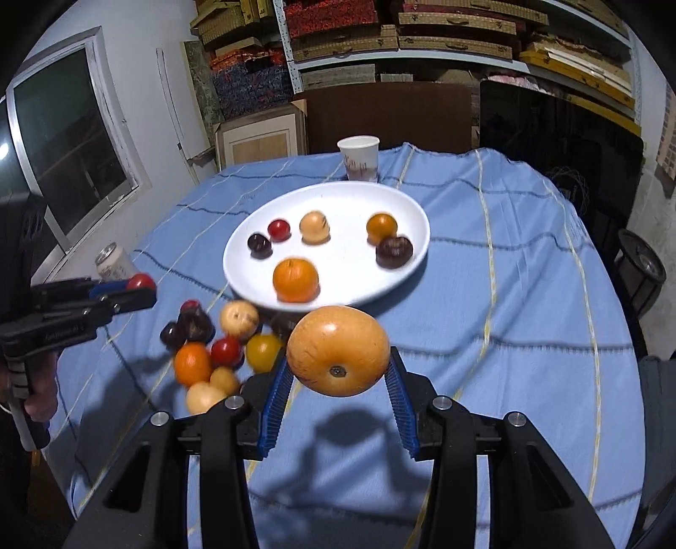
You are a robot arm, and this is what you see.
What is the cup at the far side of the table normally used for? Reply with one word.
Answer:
Drinking
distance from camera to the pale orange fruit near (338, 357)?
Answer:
9.9 centimeters
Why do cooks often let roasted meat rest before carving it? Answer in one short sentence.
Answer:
Resting helps the meat keep more of its juices when it is cut.
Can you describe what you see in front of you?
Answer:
I'm holding a round, pale orange fruit-like object between my gripper fingers above a table covered with a blue cloth. On the table are a white plate with several round fruit-like items, a loose pile of similar items and a cup. A second gripper is on the left, and shelves stacked with cases are in the background.
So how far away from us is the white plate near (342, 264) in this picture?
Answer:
30.5 centimeters
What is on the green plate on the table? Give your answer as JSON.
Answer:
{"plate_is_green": false, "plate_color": "white", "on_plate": "several round fruit-like items in red, orange, pale orange and dark purple"}
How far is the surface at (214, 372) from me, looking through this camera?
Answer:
20.8 centimeters
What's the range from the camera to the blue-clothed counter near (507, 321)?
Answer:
20.1 centimeters
